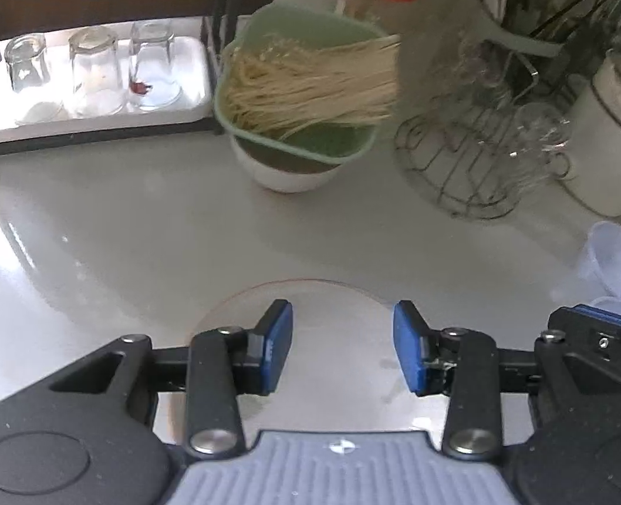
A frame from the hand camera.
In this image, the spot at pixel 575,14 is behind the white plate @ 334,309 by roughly 17.9cm.
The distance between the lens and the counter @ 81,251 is 34.4cm.
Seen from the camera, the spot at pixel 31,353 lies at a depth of 28.9cm.
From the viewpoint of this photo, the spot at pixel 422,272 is 40.9cm away.
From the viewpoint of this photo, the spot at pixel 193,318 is 34.0cm away.
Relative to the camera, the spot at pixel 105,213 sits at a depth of 36.9cm.
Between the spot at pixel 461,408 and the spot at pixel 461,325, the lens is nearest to the spot at pixel 461,408.
